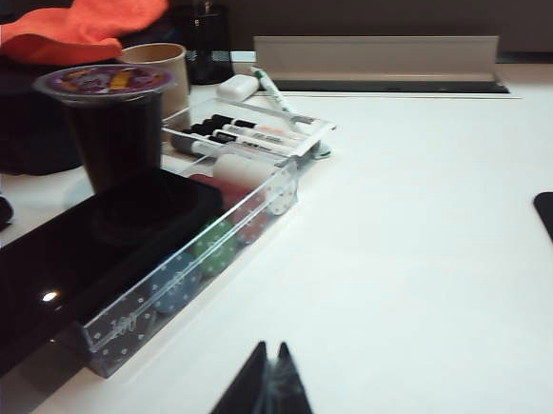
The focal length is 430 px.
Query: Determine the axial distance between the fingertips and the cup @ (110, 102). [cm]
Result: approximately 21.2 cm
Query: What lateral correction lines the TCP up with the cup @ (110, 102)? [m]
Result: left 0.126 m
